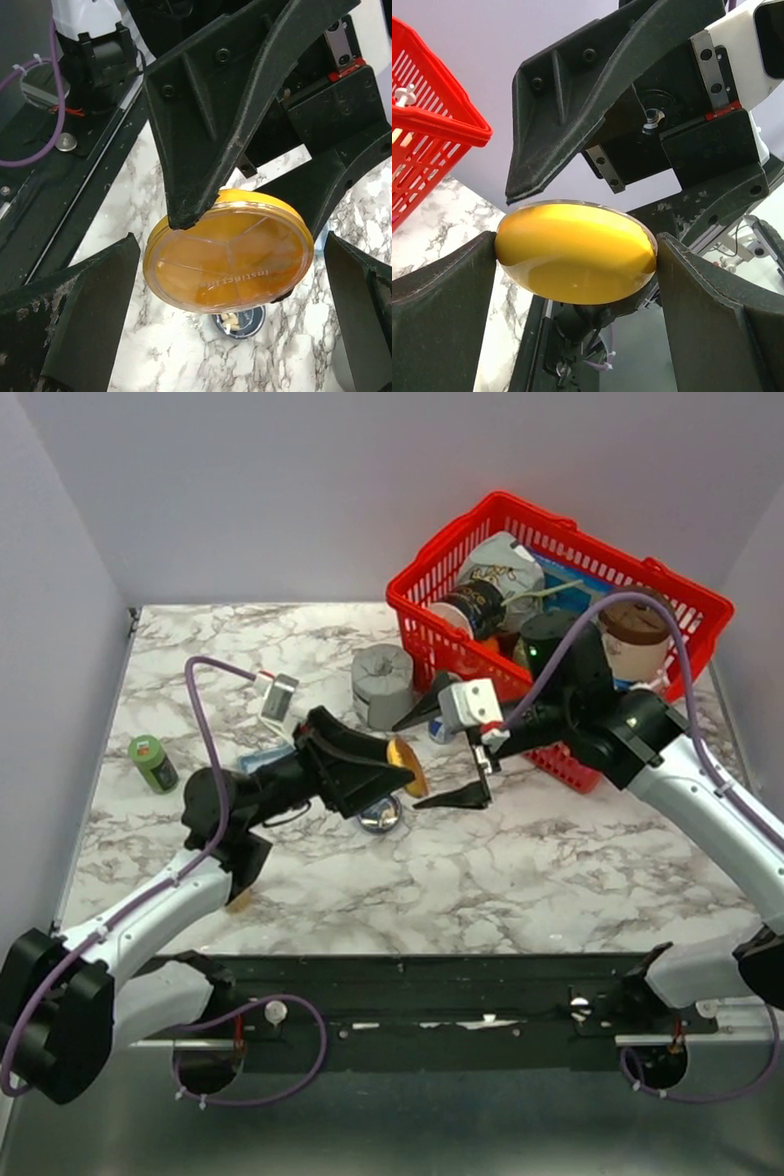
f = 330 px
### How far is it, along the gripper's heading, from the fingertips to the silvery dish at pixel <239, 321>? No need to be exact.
3 inches

